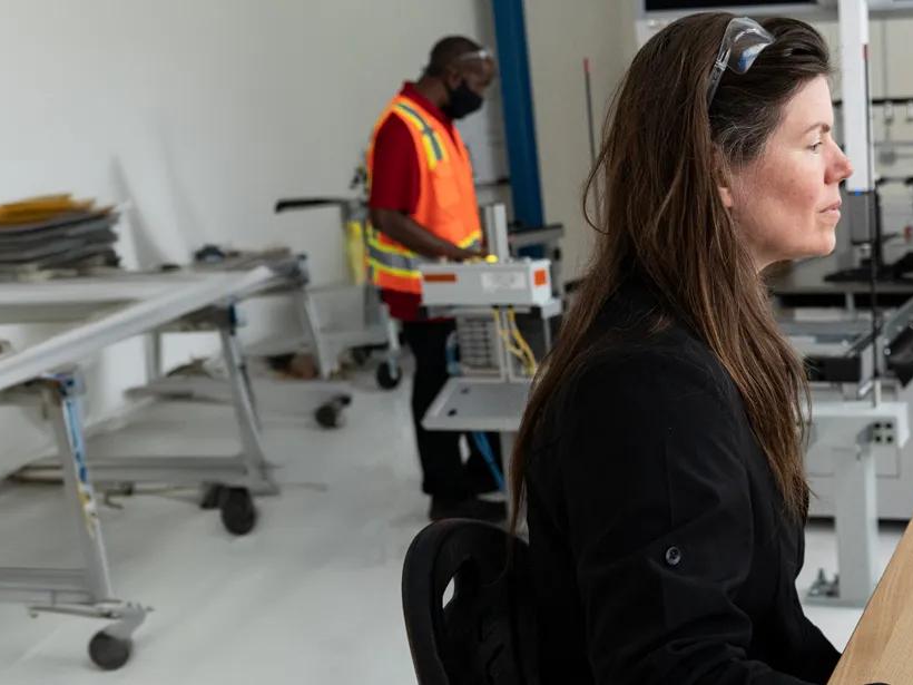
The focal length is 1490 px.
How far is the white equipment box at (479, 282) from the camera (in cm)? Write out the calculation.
Opposite edges: (421, 288), (553, 281)
Real size ≈ 27.0 cm
Apparent size = √((553 − 421)² + (288 − 281)²) = 132 px
Depth = focal length × real size / apparent size = 1490 × 27.0 / 132 = 304.8 cm
